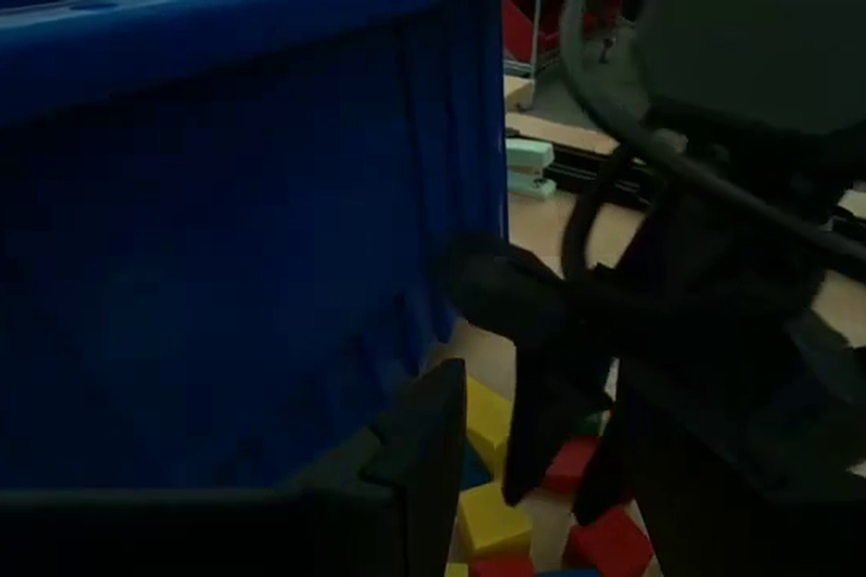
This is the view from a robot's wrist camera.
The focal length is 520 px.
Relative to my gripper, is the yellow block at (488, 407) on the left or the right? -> left
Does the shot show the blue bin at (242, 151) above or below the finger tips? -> Above.
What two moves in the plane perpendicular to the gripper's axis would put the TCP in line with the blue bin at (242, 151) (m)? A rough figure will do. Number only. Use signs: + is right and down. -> -0.09, -0.04
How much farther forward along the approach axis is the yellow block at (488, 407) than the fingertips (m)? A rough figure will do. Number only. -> 0.16
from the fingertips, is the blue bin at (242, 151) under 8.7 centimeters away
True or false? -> False.
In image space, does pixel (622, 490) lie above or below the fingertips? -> Below.
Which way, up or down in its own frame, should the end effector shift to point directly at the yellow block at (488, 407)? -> down
